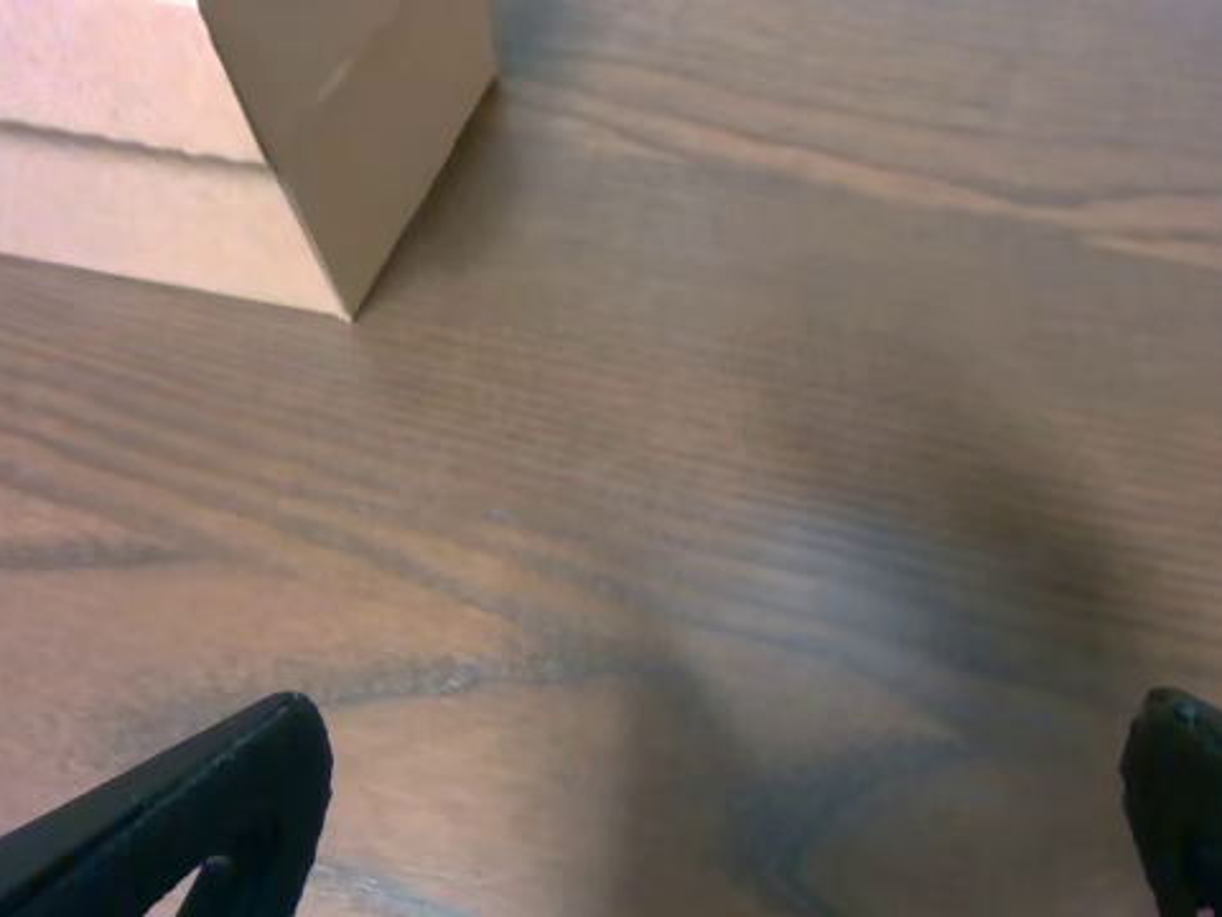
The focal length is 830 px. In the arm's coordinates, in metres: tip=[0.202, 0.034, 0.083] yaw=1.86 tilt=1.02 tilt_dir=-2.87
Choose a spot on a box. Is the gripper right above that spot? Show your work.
Box: at (202, 141)
Where the gripper would land: (701, 872)
Error right in the picture ≈ -0.122 m
Error up in the picture ≈ 0.144 m
Picture right, in the arm's axes = (cos(yaw), sin(yaw)) = (cos(1.86), sin(1.86)) = (-0.285, 0.958)
Picture up, in the arm's axes = (-sin(yaw), cos(yaw)) = (-0.958, -0.285)
Move = error right · picture right + error up · picture up = -0.122 · (-0.285, 0.958) + 0.144 · (-0.958, -0.285) = (-0.103, -0.158) m
Goal = tip + move = (0.202, 0.034) + (-0.103, -0.158) = (0.099, -0.124) m
Distance to move = √((-0.103)² + (-0.158)²) = 0.189 m
Lined up (within 0.02 m)? 0.189 ≥ 0.02, so no
